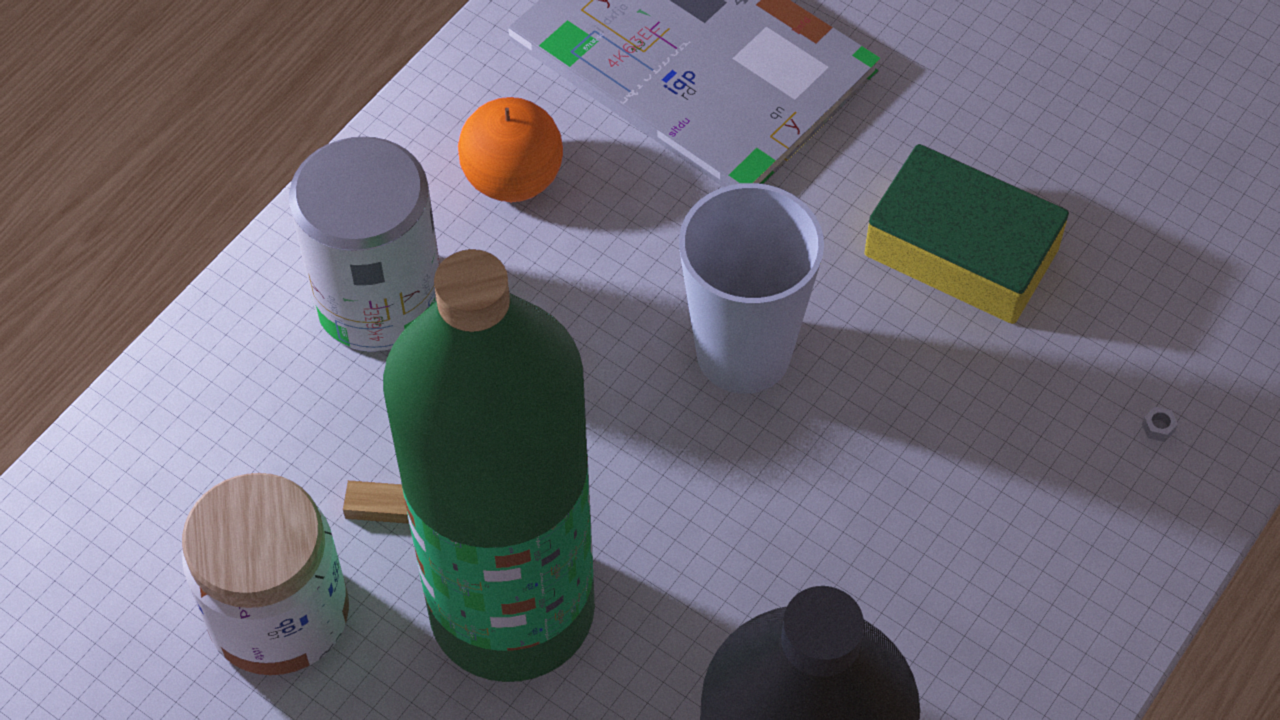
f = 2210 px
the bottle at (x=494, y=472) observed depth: 95 cm
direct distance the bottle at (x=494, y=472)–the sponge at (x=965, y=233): 40 cm
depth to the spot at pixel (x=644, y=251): 128 cm
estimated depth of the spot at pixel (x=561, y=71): 135 cm
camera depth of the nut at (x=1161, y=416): 122 cm
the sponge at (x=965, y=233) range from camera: 124 cm
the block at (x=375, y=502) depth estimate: 119 cm
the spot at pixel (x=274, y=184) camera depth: 232 cm
